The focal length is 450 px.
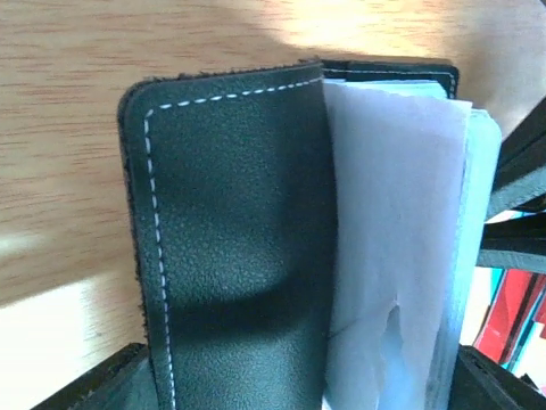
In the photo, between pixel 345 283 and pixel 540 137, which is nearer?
pixel 345 283

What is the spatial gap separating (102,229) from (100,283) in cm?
1.5

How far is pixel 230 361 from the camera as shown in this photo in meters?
0.10

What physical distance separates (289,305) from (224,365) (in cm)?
2.1

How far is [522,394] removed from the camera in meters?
0.07

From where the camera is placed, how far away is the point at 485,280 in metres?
0.24

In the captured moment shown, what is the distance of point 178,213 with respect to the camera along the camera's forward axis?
9.3 centimetres

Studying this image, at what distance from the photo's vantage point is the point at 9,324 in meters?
0.11

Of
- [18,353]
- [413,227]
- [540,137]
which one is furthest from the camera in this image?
[540,137]

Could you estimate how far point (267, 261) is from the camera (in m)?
0.10

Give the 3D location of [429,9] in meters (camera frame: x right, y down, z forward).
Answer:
(0.055, -0.068, 0.153)

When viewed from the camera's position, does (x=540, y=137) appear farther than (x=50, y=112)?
Yes

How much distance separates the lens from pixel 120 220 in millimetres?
116

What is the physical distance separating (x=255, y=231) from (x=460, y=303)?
4.6 centimetres

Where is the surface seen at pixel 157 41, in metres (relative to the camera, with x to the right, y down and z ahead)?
(-0.027, -0.039, 0.107)

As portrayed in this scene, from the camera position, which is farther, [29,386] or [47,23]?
[29,386]

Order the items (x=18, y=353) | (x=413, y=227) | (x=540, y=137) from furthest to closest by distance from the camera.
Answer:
(x=540, y=137)
(x=18, y=353)
(x=413, y=227)

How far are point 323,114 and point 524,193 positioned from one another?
82 millimetres

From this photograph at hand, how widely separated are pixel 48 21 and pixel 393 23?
0.10 m

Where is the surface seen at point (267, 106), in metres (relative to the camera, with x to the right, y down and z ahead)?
(-0.001, -0.022, 0.100)

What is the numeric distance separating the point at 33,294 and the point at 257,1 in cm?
9.2

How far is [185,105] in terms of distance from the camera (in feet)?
0.30

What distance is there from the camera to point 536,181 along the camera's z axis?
143mm
